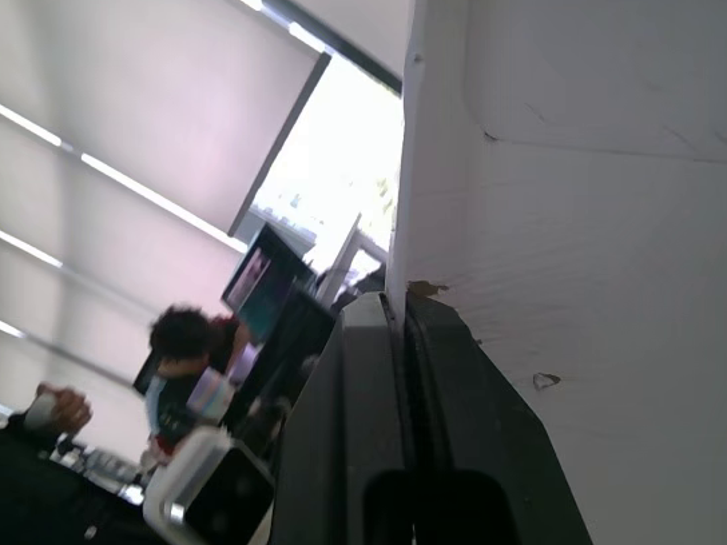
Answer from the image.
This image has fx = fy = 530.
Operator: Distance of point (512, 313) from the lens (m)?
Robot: 0.118
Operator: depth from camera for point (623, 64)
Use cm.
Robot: 12.6
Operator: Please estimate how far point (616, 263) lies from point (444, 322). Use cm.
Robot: 6.1
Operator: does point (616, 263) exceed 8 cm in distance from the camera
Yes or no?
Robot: yes
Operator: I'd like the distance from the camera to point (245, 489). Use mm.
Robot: 234
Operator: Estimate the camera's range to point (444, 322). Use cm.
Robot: 8.2
